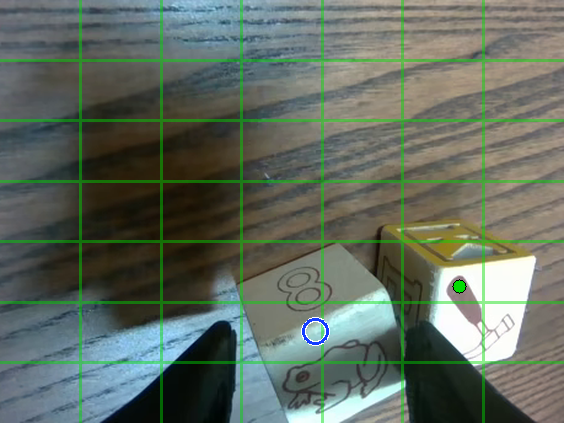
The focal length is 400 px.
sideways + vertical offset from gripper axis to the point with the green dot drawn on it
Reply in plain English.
Move 0.034 m right and 0.013 m up to align with the point with the green dot drawn on it.
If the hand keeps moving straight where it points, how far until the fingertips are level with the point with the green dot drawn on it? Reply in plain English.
About 0.005 m along the axis.
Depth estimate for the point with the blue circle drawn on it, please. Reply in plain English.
About 0.086 m.
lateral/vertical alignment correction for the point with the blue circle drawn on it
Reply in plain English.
Jog 0.001 m right and 0.009 m up.
